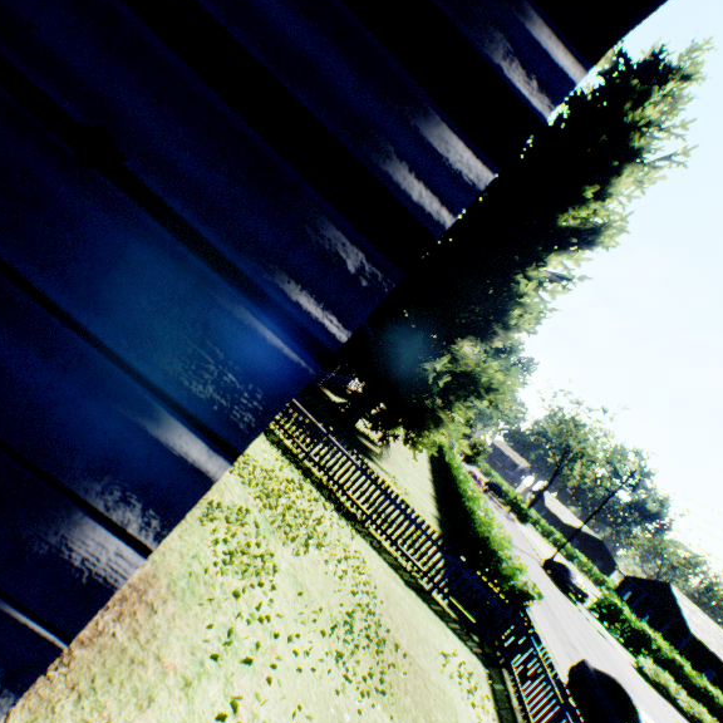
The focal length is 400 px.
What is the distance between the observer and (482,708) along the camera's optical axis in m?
8.36

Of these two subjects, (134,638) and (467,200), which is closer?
(467,200)

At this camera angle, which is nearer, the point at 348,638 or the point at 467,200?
the point at 467,200

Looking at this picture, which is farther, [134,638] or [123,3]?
[134,638]

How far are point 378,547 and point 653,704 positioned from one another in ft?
73.8

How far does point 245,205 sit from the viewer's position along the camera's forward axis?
25.3 inches

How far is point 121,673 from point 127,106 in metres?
4.95

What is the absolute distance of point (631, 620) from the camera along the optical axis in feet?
112

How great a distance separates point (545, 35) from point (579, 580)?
40.3 m

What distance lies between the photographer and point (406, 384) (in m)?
18.6

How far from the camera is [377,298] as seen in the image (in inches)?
27.3

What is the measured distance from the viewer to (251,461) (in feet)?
30.6

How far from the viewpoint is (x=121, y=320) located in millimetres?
647

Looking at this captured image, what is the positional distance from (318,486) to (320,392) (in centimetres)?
1265

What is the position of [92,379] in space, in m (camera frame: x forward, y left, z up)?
(0.66, 0.45, -0.03)

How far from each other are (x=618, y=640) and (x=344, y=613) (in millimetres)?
37459

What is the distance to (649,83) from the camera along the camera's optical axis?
67.7 feet

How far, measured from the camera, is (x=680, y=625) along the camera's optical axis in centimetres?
4451

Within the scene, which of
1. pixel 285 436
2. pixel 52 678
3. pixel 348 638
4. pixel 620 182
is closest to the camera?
pixel 52 678

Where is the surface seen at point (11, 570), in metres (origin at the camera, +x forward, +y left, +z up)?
(0.69, 0.61, -0.36)

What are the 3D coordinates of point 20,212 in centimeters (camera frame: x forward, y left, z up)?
(60, 54, 23)

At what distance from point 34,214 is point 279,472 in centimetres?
1006

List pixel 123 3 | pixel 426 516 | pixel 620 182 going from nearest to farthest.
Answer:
pixel 123 3, pixel 426 516, pixel 620 182
